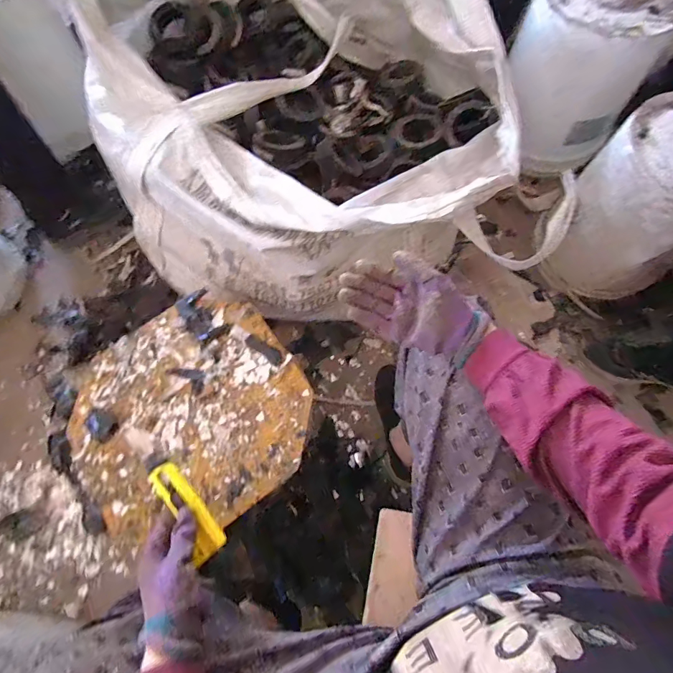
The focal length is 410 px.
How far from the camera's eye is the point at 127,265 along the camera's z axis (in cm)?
106.8

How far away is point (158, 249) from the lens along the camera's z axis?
0.86 meters

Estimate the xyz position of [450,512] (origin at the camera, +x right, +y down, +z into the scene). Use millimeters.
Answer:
(137, 210, 508)

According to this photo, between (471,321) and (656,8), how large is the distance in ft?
2.85

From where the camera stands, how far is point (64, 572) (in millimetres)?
889

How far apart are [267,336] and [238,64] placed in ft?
2.71

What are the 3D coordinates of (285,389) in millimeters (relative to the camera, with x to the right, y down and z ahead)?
(-83, 86, 682)

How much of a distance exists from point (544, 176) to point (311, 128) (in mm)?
639

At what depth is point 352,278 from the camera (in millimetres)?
495

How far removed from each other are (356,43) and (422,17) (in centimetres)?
24.2

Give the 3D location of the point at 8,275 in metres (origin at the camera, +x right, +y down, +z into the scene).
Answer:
(-0.840, -0.161, 1.044)

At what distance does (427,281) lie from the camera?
0.45m

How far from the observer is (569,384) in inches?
15.56

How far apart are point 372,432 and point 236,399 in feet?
1.19

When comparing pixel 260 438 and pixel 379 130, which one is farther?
pixel 379 130

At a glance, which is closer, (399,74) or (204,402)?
(204,402)

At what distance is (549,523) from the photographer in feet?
1.58

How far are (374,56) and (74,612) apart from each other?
58.03 inches

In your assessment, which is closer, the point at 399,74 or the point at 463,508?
the point at 463,508

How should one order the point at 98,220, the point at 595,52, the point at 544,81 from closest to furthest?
1. the point at 595,52
2. the point at 544,81
3. the point at 98,220

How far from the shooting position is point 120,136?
0.77 meters

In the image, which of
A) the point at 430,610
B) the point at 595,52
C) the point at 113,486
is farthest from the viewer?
the point at 595,52

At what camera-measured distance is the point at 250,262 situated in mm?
790
